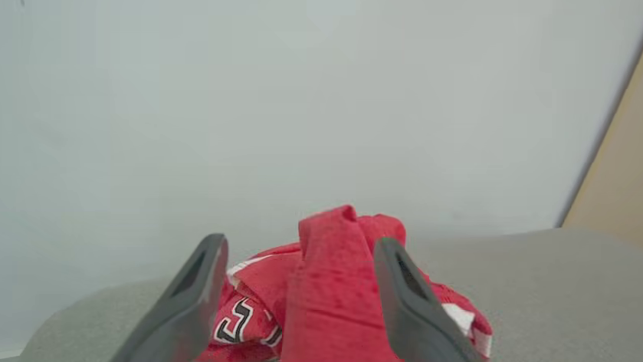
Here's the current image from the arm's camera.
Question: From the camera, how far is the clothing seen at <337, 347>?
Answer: About 16.9 centimeters from the camera.

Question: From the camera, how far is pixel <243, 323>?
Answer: About 24.1 centimeters from the camera.

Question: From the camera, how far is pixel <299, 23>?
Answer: About 59.5 centimeters from the camera.

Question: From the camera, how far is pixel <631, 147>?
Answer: About 91.0 centimeters from the camera.

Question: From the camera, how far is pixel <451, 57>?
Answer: About 74.1 centimeters from the camera.

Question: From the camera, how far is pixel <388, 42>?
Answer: About 67.3 centimeters from the camera.

